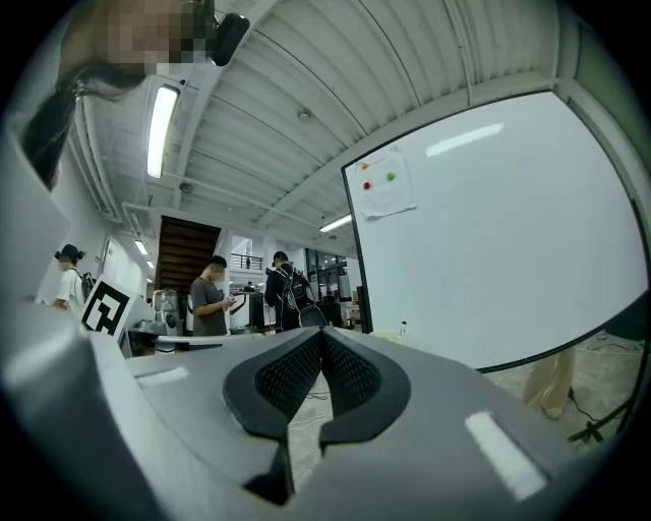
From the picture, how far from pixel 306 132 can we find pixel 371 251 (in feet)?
5.423

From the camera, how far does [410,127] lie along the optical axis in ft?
3.872

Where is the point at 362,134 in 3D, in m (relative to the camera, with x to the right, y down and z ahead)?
(0.418, -1.405, 1.471)

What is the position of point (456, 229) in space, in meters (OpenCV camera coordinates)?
(0.374, -0.079, 0.361)

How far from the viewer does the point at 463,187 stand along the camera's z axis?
0.349 meters

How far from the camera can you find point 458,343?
315mm

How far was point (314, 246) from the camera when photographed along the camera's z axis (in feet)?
11.857

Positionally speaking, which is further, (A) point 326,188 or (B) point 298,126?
(A) point 326,188

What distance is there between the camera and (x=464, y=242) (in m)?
0.344

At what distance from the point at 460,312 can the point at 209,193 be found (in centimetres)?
304.7

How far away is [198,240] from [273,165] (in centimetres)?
237.4

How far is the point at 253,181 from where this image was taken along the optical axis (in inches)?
79.32

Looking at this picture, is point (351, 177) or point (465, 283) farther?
point (351, 177)

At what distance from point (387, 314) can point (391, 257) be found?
0.185 metres

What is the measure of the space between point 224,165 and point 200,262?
2.271 metres

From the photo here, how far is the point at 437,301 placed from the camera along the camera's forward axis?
0.372 m

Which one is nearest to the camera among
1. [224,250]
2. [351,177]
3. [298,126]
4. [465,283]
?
[465,283]

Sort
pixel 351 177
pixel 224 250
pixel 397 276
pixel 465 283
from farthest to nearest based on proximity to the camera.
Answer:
pixel 224 250 → pixel 351 177 → pixel 397 276 → pixel 465 283

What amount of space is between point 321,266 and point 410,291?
10.787 feet

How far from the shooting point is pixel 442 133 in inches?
15.00

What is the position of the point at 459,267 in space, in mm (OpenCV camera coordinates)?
(368, 28, 347)

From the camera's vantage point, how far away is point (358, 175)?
1.945 ft

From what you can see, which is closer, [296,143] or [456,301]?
[456,301]
